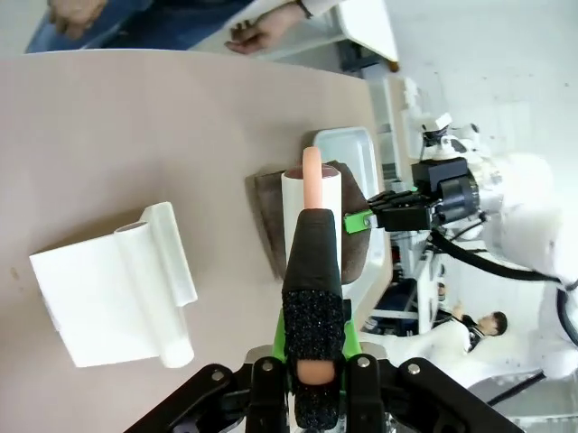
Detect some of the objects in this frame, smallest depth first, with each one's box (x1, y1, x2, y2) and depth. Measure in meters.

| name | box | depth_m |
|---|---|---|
| white cylindrical roll | [114, 222, 194, 368] | 0.212 |
| brown cloth | [255, 161, 370, 284] | 0.437 |
| white plastic tray | [313, 127, 386, 311] | 0.730 |

